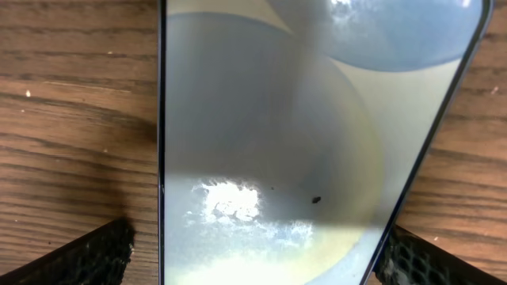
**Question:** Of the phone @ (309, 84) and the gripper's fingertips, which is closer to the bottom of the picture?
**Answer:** The gripper's fingertips.

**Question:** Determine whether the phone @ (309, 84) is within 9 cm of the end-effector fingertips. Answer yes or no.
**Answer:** Yes.

